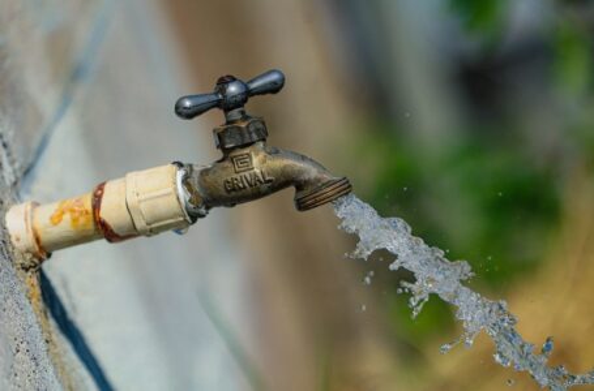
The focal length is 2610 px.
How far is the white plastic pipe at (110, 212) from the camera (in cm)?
116.8
